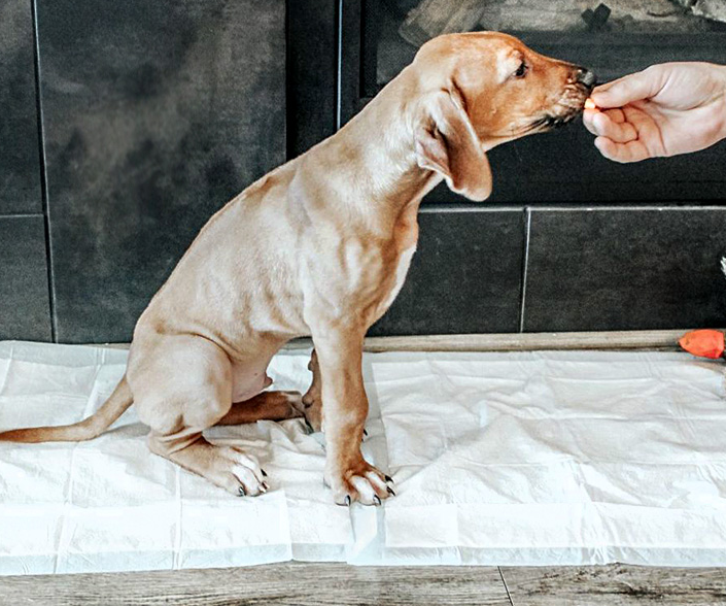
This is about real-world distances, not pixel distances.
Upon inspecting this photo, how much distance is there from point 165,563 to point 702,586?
0.93 metres

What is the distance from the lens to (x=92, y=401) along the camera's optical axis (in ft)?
8.26

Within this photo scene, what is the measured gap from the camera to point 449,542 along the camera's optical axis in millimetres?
2028

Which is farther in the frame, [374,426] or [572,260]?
[572,260]

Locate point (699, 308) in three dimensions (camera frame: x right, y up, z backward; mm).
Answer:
(886, -15, -2966)

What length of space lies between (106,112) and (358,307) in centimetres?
85

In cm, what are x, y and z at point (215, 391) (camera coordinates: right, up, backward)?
(-28, -17, -213)

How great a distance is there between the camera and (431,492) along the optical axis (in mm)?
2159

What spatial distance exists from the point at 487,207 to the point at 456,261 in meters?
0.16

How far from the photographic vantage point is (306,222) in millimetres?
2092

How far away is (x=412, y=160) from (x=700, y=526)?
858mm

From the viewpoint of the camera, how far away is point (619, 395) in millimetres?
2584

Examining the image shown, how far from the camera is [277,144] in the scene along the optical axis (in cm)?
269

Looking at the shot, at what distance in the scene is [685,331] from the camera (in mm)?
2970

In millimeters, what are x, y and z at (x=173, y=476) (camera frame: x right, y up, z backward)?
(-368, -337, -2211)

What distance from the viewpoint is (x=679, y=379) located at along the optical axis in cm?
268

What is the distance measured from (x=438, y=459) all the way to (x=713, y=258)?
1081 millimetres

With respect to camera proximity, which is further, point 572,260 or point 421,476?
point 572,260

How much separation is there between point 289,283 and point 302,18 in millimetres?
815

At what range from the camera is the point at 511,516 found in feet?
6.89

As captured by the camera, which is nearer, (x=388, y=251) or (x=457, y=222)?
(x=388, y=251)
